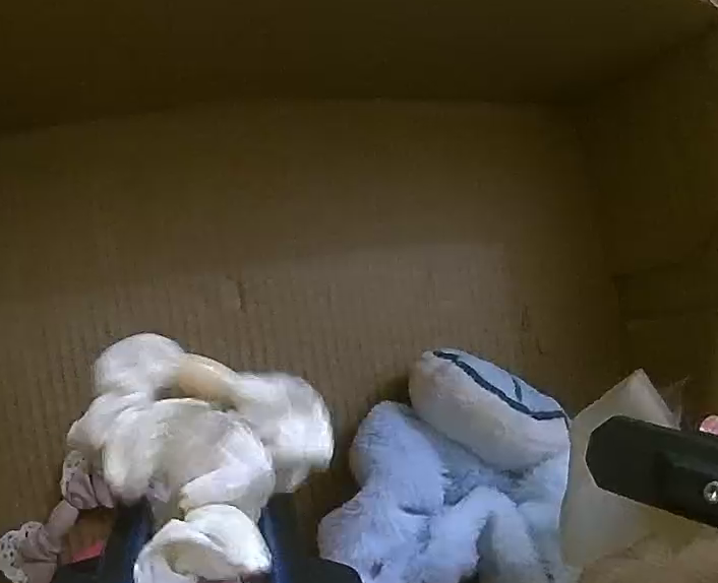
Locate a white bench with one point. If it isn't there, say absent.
absent
